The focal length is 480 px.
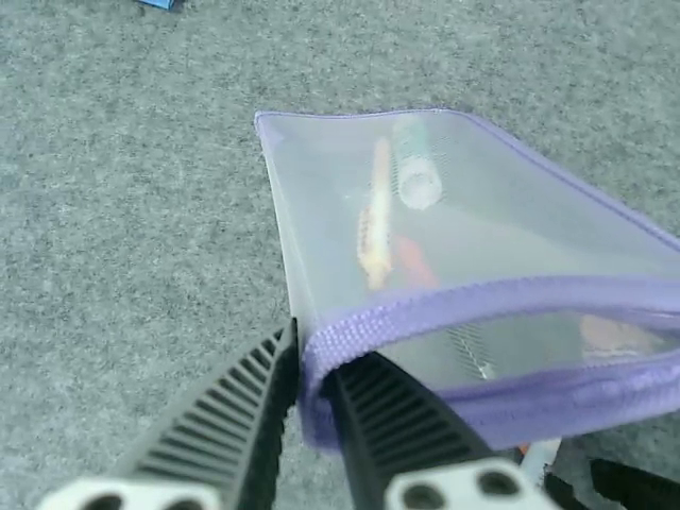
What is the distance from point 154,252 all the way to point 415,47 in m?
0.21

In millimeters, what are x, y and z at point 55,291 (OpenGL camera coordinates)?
(-158, -20, -269)

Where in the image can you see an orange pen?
(372,218)

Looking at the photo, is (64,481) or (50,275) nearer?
(64,481)

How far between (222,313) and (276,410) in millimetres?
171

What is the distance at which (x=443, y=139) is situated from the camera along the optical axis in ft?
0.88

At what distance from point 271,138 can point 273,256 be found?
0.228 ft

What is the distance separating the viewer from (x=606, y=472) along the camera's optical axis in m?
0.24

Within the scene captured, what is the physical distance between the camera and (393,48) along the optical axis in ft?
1.01

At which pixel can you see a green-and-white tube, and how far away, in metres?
(414,170), 0.255 metres

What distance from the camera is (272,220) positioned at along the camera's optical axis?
0.28m

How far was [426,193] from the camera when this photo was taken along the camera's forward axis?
24.4 centimetres

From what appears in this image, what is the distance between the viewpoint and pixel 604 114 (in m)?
0.30

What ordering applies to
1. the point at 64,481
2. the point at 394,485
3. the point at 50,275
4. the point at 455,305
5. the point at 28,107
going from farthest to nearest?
the point at 28,107
the point at 50,275
the point at 64,481
the point at 455,305
the point at 394,485

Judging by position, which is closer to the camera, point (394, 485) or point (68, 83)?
point (394, 485)

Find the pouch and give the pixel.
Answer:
(457, 213)

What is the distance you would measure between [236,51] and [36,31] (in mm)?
133

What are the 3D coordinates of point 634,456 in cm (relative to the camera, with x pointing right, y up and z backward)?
(15.3, -10.3, -24.8)

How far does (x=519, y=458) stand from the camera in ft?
0.79

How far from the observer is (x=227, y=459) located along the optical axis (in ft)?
0.28
